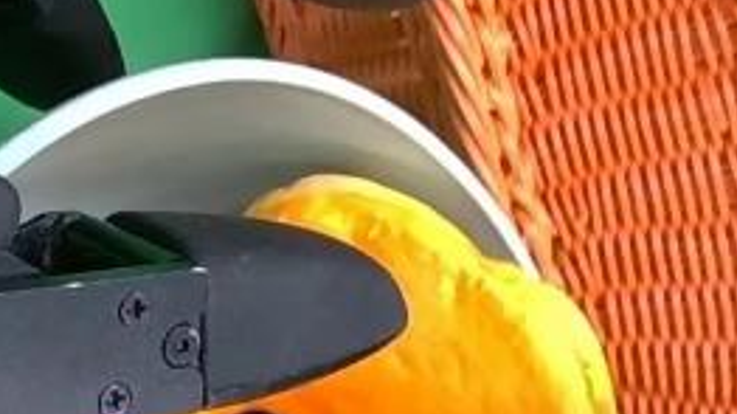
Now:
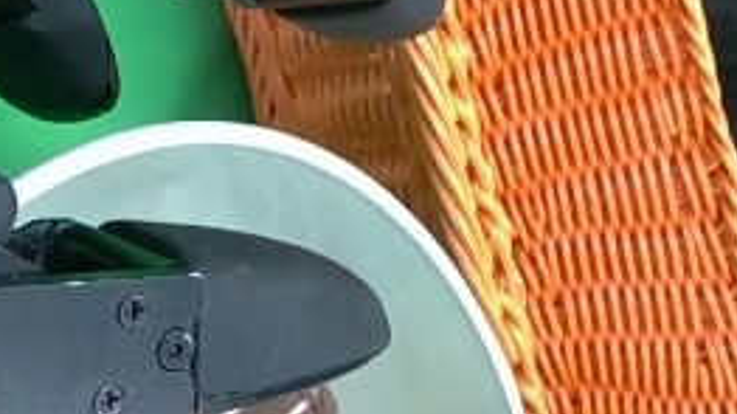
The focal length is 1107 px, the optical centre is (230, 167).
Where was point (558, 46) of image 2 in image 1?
[602, 36]
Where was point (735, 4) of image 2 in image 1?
out of view
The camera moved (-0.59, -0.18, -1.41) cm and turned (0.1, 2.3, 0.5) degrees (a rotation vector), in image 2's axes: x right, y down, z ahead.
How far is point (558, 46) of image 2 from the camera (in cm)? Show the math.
Same point in image 1: (602, 36)
Lens distortion: small
Corrected for the turn = (602, 36) rotated by (-0.1, -2.3, -0.5) degrees = (552, 37)
Shift in y = 37 − 46 = -9 px, too small to triangulate
Estimated depth ≈ 43.2 cm
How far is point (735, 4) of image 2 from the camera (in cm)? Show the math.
Same point in image 1: out of view, so can't triangulate
Estimated depth ≈ 87.9 cm
